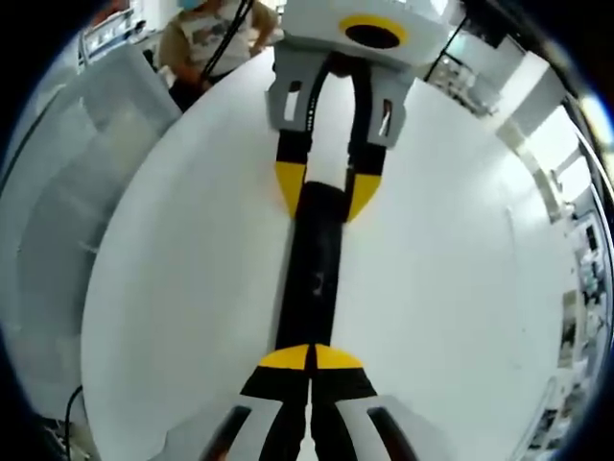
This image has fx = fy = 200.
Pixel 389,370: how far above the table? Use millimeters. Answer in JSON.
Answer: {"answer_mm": 0}
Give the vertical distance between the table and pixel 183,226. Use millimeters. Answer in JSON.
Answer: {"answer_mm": 0}
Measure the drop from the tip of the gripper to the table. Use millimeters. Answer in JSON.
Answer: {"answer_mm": 17}
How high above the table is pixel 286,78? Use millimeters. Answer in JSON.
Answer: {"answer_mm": 98}
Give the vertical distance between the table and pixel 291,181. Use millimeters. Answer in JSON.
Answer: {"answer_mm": 38}
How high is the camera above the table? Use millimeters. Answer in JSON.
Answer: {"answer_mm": 152}
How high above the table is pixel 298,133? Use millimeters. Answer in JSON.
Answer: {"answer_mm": 66}
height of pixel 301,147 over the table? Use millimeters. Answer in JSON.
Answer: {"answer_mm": 59}
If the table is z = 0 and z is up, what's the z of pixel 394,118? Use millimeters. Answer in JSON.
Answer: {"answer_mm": 88}
